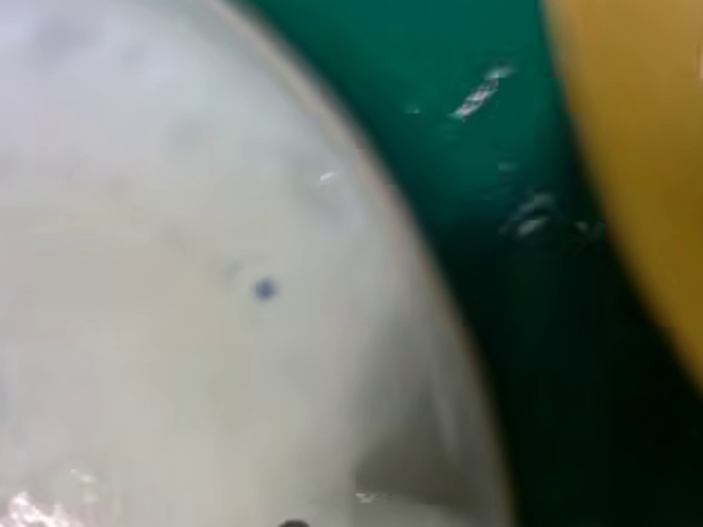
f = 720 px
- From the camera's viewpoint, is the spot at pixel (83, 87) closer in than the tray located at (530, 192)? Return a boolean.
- false
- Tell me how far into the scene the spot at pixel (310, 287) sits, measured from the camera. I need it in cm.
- 11.3 centimetres or so.
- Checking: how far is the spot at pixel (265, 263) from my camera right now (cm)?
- Its depth is about 11.5 centimetres.
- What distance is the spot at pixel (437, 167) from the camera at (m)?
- Around 0.104 metres.
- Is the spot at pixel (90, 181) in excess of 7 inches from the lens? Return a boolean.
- false
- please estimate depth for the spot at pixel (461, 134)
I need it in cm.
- That's 10.2 centimetres.
